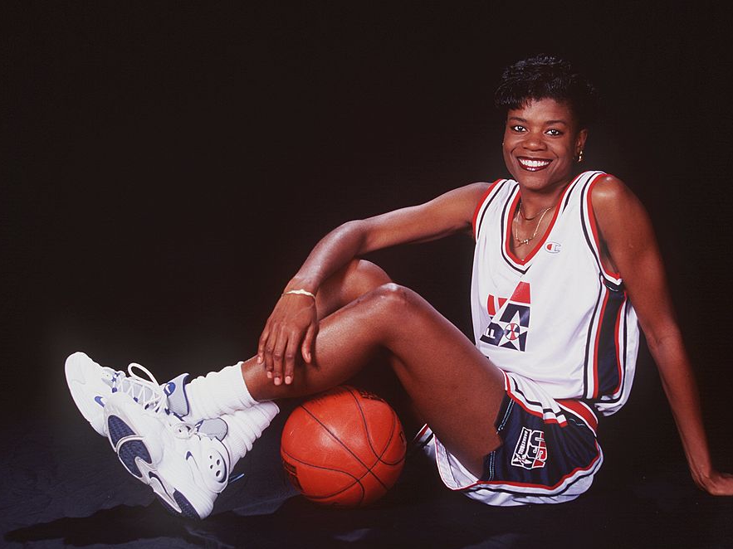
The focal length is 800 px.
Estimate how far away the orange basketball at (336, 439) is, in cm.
193.8
